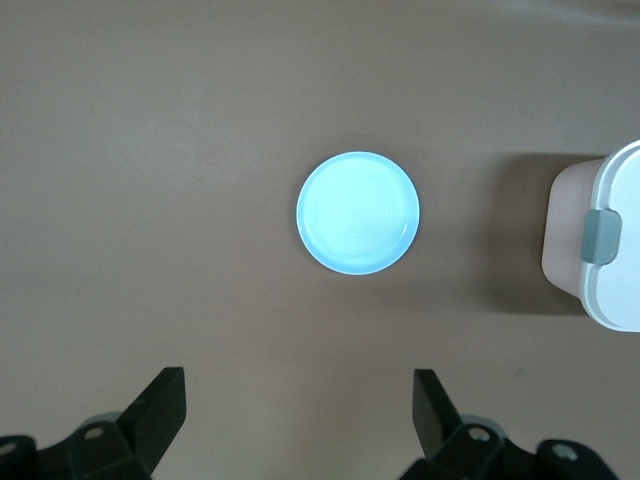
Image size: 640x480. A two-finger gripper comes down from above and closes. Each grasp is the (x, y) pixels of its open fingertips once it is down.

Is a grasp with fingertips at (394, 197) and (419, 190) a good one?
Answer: Yes

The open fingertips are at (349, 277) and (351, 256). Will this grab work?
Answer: Yes

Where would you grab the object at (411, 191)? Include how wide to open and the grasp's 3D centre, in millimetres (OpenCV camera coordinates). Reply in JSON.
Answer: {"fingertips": [[395, 212], [422, 209]], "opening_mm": 41, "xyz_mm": [133, -52, 599]}

